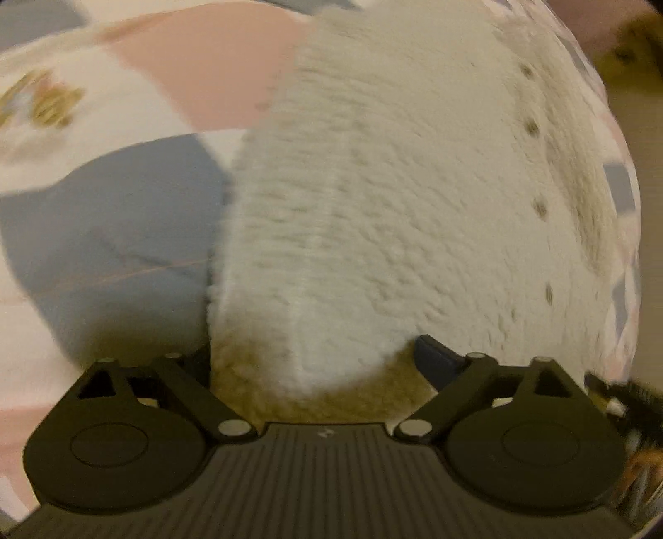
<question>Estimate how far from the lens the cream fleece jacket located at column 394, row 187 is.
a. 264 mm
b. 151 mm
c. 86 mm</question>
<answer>b</answer>
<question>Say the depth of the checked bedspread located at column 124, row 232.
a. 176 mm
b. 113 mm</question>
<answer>b</answer>
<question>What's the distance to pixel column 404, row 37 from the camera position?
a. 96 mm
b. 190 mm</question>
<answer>b</answer>
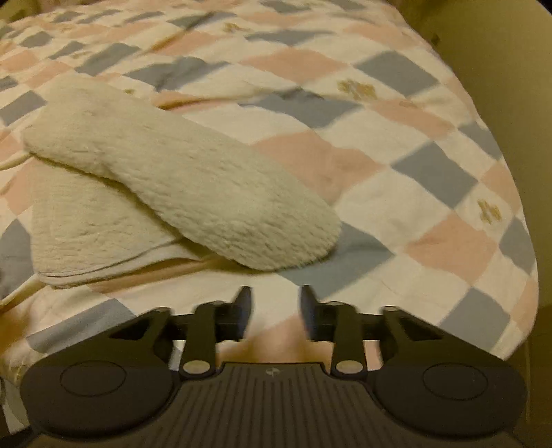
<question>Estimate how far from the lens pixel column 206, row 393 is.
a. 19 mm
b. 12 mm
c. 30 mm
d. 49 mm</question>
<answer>d</answer>
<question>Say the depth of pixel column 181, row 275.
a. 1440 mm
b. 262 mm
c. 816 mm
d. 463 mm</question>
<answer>b</answer>
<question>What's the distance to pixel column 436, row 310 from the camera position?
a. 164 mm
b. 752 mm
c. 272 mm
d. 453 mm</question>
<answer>c</answer>
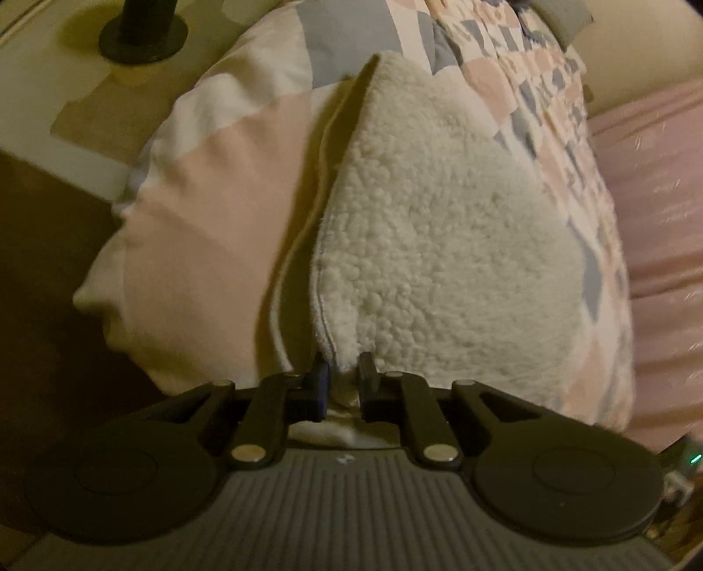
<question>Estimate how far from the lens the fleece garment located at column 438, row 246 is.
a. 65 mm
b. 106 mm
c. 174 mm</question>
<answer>c</answer>
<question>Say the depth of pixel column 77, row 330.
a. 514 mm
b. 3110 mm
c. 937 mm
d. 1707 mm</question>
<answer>a</answer>
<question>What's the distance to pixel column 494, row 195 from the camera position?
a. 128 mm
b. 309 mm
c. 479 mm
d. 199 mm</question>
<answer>d</answer>
